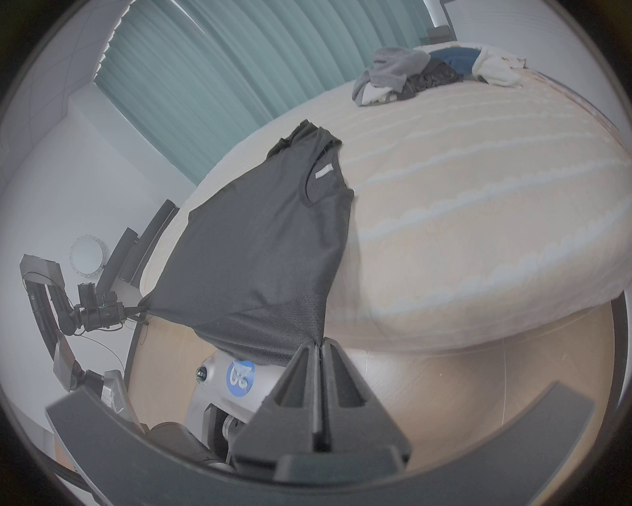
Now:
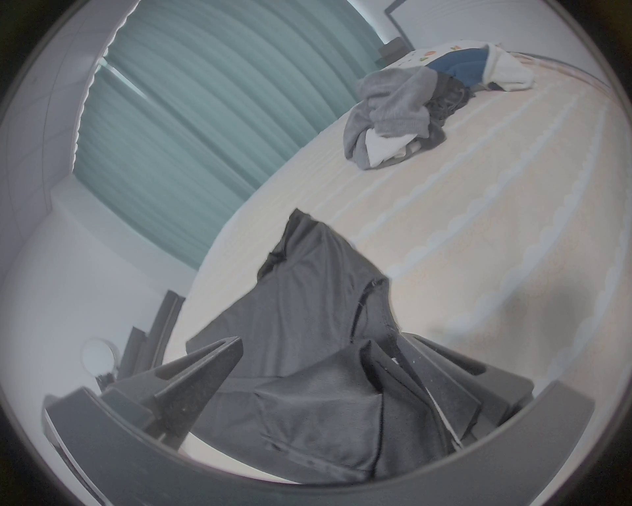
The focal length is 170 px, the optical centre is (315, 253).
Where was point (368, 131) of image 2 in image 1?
[368, 83]
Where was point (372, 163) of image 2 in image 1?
[363, 102]
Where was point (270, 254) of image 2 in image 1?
[281, 139]
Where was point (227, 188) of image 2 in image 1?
[246, 112]
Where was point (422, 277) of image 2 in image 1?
[358, 142]
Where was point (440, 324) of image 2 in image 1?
[357, 155]
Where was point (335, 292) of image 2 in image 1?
[314, 150]
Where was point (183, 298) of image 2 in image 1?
[178, 208]
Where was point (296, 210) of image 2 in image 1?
[306, 120]
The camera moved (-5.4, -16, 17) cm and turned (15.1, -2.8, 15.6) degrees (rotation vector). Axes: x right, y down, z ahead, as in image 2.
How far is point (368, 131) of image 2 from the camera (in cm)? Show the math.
Match in image 1: (368, 83)
Lens distortion: too large to triangulate
Depth ≈ 28.4 cm
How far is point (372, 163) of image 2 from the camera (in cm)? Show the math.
Match in image 1: (363, 102)
Lens distortion: too large to triangulate
Depth ≈ 27.1 cm
